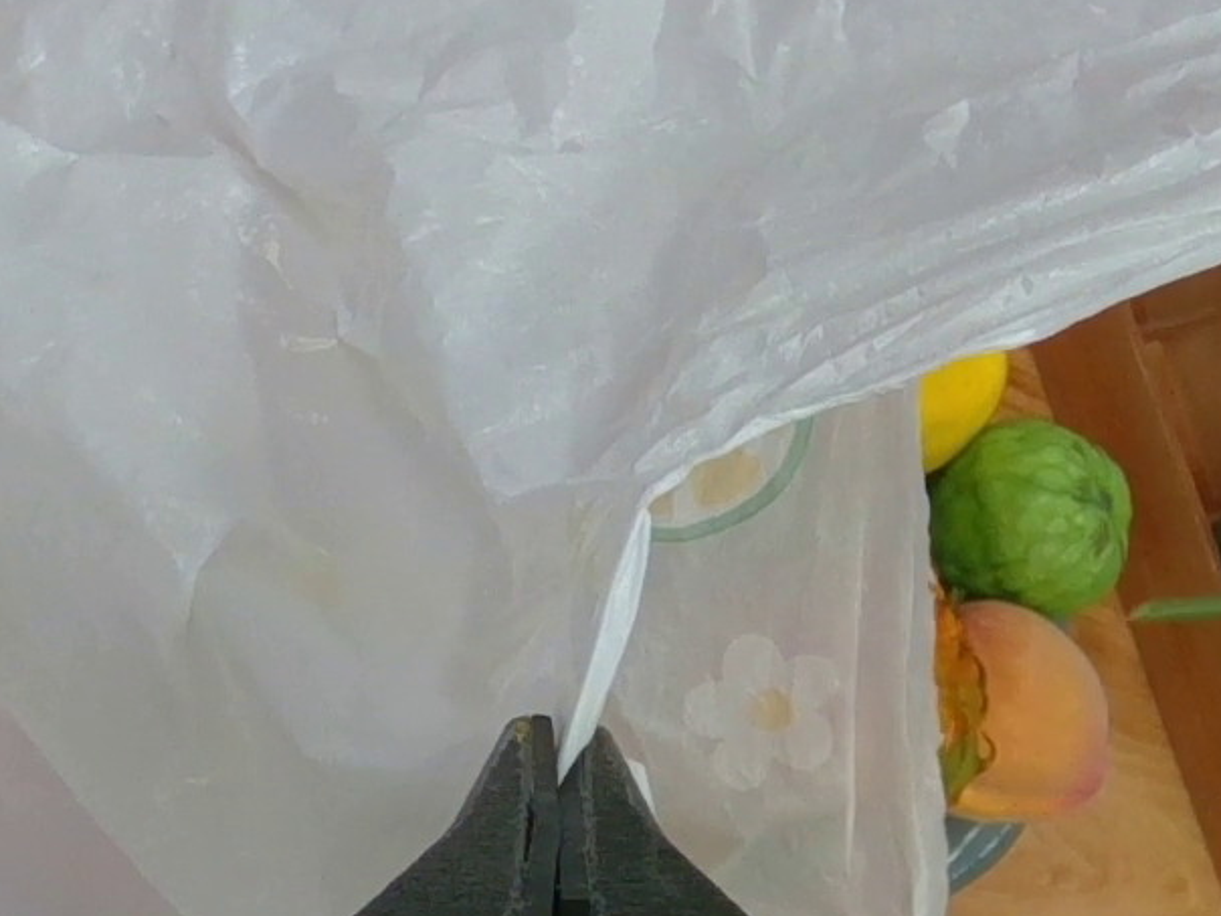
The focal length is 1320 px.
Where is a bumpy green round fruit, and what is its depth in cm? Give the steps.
Position in the image: (1027, 494)
Endpoints: (1028, 421), (1028, 607)
Apparent size = 607 − 421 = 186 px
Physical size ≈ 6.5 cm
Distance from the camera = focal length × physical size / apparent size = 1320 × 6.5 / 186 = 46.1 cm
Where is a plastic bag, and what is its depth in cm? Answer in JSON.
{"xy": [148, 245], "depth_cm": 21.0}
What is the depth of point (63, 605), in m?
0.211
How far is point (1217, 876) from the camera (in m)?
0.568
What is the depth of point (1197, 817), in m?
0.569
